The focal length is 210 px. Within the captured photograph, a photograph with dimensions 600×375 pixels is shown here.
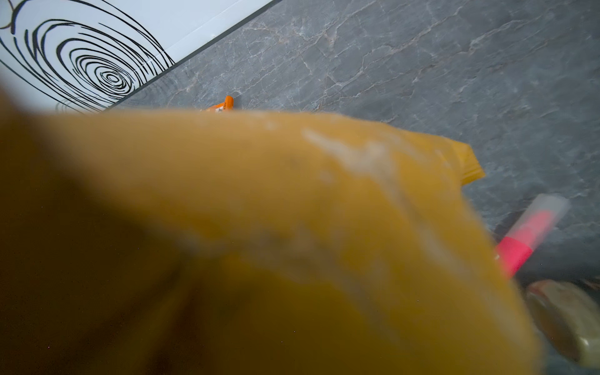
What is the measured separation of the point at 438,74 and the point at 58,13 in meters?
0.554

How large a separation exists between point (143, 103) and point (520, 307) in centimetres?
55.0

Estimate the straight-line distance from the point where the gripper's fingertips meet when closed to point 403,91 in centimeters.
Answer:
20.3

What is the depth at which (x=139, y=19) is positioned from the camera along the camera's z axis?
1.152 ft

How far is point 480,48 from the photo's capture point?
0.182m

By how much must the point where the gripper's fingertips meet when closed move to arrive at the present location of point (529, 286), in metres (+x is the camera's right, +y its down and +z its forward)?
(0.158, 0.012, 0.044)

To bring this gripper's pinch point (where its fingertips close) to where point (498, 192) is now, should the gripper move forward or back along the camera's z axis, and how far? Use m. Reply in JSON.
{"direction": "forward", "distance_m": 0.061}

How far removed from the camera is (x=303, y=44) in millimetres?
266

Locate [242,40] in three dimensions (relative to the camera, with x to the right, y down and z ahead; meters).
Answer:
(-0.077, -0.207, 0.318)

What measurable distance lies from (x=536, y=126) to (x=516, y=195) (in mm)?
51

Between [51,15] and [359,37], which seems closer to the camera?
[359,37]

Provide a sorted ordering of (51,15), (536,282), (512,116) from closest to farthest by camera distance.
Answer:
1. (536,282)
2. (512,116)
3. (51,15)

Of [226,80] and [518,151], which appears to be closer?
[518,151]

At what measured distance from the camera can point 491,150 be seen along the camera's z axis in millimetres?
163

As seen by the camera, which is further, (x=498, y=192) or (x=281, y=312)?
(x=498, y=192)

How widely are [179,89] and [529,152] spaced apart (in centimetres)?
44.3

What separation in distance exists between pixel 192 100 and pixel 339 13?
24.4 centimetres

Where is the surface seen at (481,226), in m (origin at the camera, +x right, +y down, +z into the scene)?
(0.139, 0.028, 0.154)

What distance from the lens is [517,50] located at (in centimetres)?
17.0

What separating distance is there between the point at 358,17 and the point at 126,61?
44.4cm

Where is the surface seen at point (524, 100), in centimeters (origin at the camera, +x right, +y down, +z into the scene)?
(17.9, -6.2, 16.2)

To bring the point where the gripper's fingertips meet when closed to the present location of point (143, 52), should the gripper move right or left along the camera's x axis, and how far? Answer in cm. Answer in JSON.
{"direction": "left", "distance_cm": 28.6}

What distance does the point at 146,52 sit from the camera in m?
0.400

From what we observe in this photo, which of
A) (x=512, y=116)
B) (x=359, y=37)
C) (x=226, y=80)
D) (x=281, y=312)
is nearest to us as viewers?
(x=281, y=312)

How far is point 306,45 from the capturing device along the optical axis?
0.867ft

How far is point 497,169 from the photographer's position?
158 millimetres

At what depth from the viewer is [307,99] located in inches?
9.65
